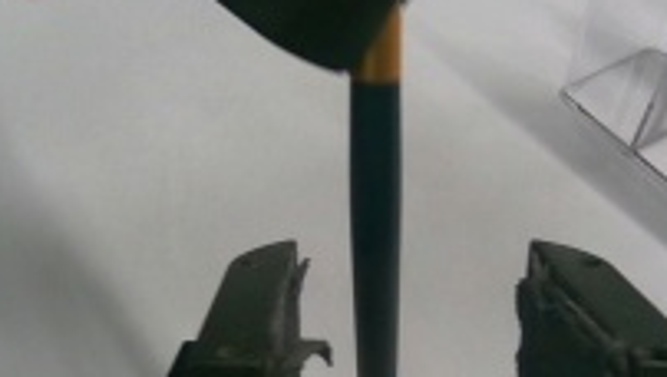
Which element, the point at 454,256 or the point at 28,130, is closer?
the point at 454,256

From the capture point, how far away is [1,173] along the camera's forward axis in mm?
280

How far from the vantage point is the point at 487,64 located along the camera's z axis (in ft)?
1.05

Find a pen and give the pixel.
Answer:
(378, 322)

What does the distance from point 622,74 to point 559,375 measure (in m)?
0.21

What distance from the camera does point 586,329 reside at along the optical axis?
0.08 meters

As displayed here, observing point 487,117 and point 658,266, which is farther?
point 487,117

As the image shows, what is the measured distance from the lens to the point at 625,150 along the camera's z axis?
0.933 ft

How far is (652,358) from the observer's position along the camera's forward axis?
0.07 metres

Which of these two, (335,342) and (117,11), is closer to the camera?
(335,342)

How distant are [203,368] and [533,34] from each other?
11.55 inches

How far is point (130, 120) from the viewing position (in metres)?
0.30

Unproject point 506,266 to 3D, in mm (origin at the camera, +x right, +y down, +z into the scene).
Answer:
(61, 27, 248)

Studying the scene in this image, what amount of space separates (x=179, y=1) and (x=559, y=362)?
0.30 m

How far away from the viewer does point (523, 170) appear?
0.28 metres

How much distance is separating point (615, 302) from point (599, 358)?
1.0 centimetres

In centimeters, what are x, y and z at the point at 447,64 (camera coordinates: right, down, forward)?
(5.0, -5.3, 32.0)

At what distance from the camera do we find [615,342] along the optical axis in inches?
2.99
